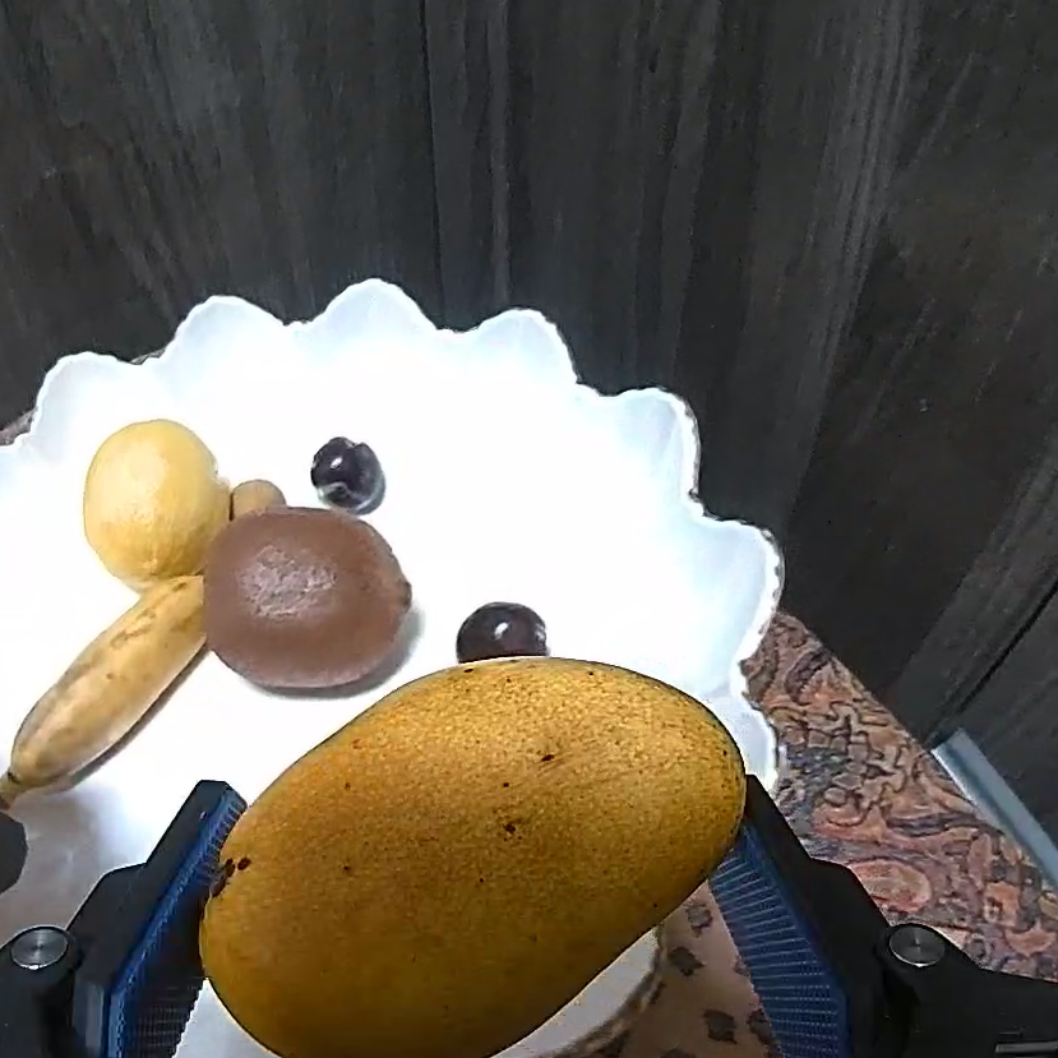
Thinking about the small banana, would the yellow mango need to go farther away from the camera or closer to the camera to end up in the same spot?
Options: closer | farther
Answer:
farther
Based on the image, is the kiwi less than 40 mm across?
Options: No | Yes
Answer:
No
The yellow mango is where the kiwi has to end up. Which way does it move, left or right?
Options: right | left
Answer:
right
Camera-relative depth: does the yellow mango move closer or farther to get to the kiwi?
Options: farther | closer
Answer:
farther
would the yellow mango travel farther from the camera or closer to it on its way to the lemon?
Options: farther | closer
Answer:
farther
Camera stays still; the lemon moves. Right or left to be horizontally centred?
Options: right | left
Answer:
right
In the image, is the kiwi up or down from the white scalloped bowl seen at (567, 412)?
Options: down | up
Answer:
down
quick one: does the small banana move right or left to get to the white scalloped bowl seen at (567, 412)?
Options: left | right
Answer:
right
